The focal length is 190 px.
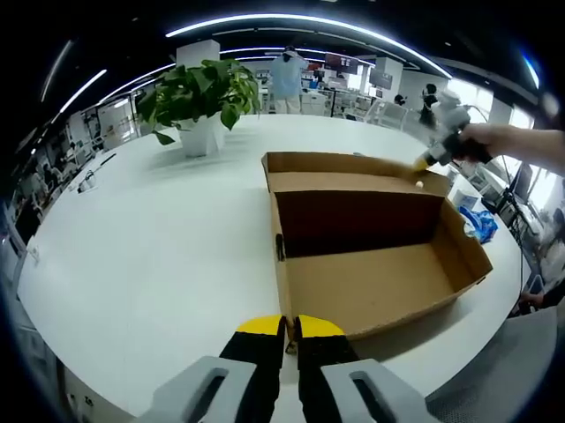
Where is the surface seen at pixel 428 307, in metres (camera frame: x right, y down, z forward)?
(0.119, 0.068, 0.119)

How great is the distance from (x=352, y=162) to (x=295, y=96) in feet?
8.251

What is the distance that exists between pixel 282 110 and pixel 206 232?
268.8 cm

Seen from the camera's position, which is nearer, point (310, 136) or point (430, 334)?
point (430, 334)

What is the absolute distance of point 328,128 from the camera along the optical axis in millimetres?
736

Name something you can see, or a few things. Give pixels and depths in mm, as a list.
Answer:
- shoe box (371, 247): 258 mm

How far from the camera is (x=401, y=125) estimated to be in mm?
2429

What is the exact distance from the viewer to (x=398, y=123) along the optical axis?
2.415 meters

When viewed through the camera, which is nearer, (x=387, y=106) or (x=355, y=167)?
(x=355, y=167)

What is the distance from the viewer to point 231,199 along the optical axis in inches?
13.24

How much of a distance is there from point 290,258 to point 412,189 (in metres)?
0.272

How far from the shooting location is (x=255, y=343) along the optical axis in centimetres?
7.3

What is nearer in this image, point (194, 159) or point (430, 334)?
point (430, 334)

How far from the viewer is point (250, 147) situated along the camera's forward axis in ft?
1.704

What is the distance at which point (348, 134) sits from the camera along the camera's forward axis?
0.697 metres

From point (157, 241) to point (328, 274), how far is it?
27.6cm

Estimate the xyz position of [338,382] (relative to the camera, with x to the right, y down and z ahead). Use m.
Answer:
(0.016, 0.053, 0.046)

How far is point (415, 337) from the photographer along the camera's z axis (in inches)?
6.69
